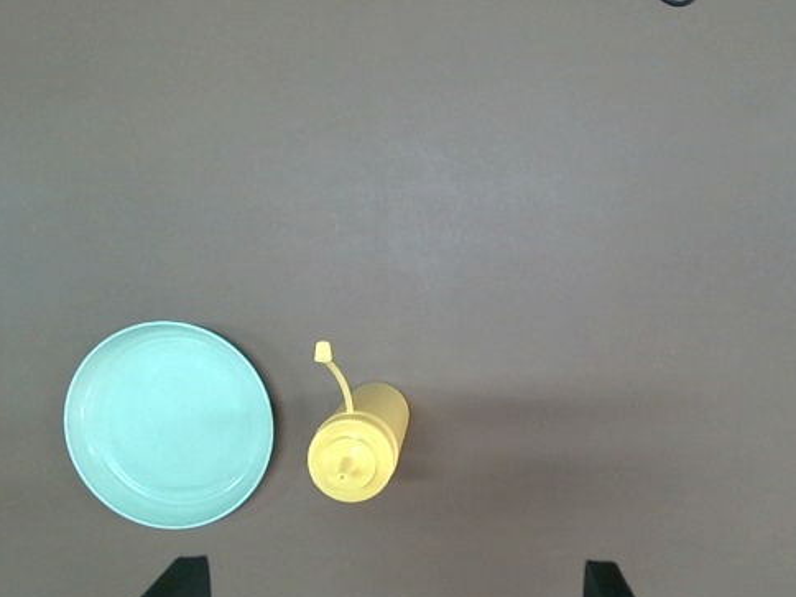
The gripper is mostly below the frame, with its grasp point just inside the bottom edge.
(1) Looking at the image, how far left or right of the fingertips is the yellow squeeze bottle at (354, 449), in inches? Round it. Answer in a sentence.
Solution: The TCP must translate sideways to align with the yellow squeeze bottle at (354, 449), by 2in left.
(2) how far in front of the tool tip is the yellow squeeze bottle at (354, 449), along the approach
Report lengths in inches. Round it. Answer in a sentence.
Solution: Along the tool axis, the yellow squeeze bottle at (354, 449) sits beyond the tool tip by 11in.
